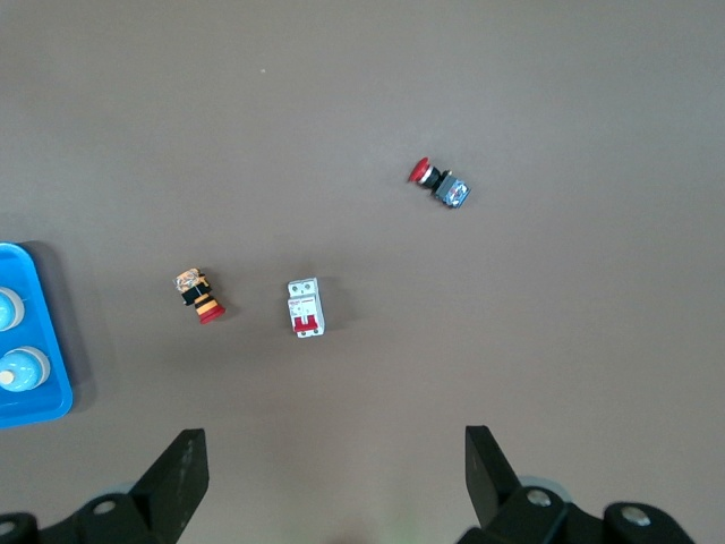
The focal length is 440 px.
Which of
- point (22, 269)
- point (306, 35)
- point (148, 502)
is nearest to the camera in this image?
point (148, 502)

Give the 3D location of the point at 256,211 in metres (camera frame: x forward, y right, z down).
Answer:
(0.622, -0.154, -0.089)

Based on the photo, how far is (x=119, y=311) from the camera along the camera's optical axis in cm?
64.2

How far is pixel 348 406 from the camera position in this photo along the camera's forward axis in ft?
2.208

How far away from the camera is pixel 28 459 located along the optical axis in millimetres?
679

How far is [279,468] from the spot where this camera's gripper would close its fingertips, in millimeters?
593

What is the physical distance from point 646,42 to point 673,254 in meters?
0.300

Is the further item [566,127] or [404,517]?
[404,517]

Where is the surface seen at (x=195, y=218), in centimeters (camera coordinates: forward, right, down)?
(62.2, -24.1, -7.9)

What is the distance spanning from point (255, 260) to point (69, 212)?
0.270m

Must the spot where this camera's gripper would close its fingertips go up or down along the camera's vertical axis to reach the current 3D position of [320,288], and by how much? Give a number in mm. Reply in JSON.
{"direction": "up", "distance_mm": 38}

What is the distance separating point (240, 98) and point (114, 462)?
23.15 inches

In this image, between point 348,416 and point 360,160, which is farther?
point 348,416

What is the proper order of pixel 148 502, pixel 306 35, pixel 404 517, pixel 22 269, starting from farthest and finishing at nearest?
pixel 404 517 → pixel 22 269 → pixel 306 35 → pixel 148 502

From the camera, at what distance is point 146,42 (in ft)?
1.909

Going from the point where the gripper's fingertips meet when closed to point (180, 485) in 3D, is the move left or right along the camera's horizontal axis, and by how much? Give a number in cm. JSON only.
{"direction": "left", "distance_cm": 4.3}

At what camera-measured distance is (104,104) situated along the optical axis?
594 millimetres

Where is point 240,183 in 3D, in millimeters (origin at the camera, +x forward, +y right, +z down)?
(615, -174, -127)

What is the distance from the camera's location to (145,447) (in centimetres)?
67.8

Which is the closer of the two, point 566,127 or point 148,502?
point 148,502

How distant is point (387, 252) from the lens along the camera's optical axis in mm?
635

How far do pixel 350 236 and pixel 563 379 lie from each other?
394 millimetres

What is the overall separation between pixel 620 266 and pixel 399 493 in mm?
488

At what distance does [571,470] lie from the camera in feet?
2.290

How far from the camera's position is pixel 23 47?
0.580 m

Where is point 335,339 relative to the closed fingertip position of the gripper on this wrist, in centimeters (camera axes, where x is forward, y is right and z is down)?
(49.1, -3.2, 3.8)

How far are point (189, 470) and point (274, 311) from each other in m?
0.519
